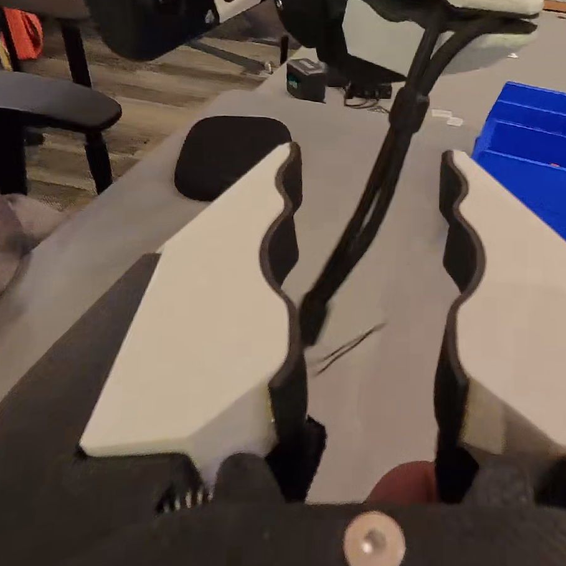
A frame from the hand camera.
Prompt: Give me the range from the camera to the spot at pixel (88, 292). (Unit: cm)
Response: 44.5 cm.

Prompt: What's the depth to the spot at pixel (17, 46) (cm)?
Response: 245.1 cm.

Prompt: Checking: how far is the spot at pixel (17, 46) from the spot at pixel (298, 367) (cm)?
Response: 290.1 cm.

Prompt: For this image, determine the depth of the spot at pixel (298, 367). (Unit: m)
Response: 0.080 m.

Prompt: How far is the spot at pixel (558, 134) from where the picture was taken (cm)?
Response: 55.9 cm.

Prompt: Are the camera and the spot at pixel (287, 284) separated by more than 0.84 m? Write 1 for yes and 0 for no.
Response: 0

